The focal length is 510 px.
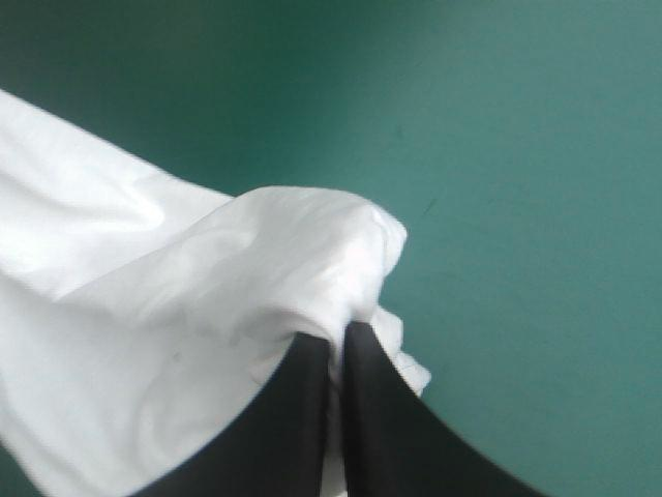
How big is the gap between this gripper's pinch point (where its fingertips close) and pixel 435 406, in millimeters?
203

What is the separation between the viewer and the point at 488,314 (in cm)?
31.2

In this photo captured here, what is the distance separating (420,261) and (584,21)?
205mm

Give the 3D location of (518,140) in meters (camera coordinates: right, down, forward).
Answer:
(0.124, -0.055, 0.338)

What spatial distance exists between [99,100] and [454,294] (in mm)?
275

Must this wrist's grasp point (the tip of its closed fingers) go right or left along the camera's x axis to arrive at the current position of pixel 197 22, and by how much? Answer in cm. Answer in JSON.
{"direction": "left", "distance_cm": 9.8}

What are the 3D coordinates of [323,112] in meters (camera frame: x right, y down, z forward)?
(-0.005, -0.077, 0.352)

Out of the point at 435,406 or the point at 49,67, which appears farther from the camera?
the point at 49,67

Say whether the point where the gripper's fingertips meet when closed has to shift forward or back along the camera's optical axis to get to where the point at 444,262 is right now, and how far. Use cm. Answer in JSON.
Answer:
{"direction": "forward", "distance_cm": 19.9}

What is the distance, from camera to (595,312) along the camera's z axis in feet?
1.012

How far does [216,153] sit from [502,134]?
192 mm

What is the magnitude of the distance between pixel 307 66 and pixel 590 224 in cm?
21.3

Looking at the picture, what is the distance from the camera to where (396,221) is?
32.7cm

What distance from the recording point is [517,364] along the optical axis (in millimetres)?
304

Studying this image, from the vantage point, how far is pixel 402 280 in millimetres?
320

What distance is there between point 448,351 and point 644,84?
22.1 centimetres

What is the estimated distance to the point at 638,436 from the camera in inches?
11.42

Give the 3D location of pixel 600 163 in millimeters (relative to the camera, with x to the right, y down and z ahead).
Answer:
(174, -39, 331)

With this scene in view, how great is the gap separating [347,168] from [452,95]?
88 mm

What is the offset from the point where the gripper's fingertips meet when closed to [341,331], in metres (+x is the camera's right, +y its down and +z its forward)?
(0.001, -0.009, -0.010)

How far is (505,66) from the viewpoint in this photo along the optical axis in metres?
0.352

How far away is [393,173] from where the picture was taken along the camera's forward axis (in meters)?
0.338

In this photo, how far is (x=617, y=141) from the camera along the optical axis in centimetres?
33.4
